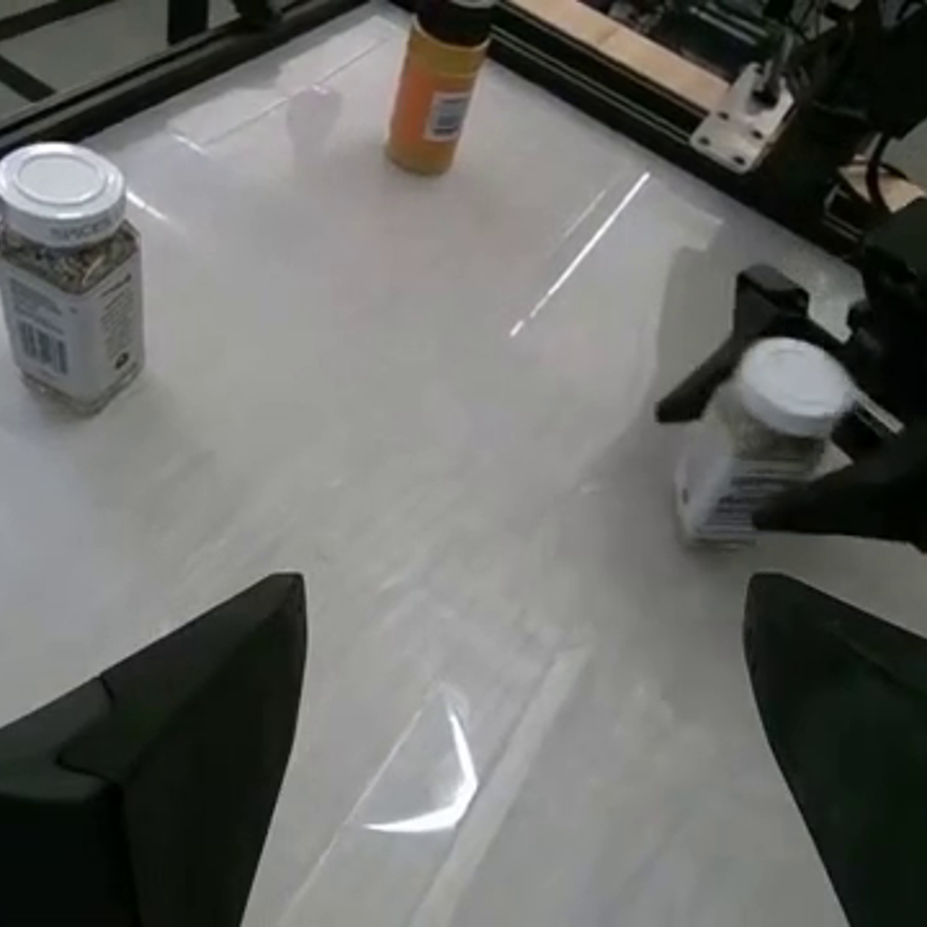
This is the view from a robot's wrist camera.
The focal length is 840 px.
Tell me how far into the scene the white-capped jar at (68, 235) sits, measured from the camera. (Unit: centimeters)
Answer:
30.0 centimeters
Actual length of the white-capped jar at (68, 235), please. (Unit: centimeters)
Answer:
11.4 centimeters
